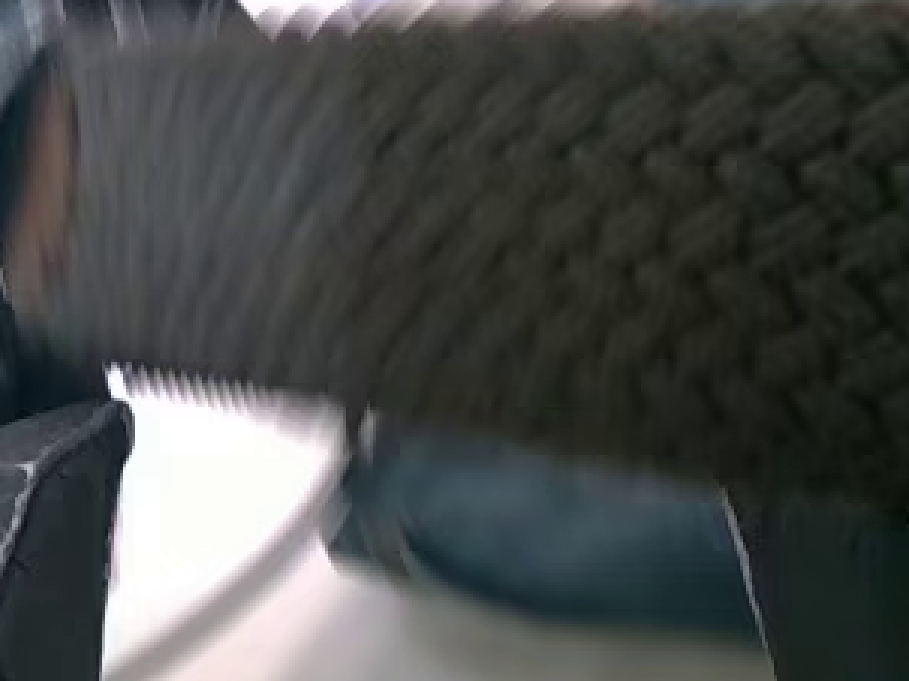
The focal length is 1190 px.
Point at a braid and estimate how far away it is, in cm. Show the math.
Position in the image: (741, 278)
Edges: (659, 13), (659, 465)
Apparent size = 465 − 13 = 452 px
Real size ≈ 2.8 cm
Depth = focal length × real size / apparent size = 1190 × 2.8 / 452 = 7.4 cm
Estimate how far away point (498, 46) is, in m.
0.08
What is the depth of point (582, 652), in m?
0.26
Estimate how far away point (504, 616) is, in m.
0.29
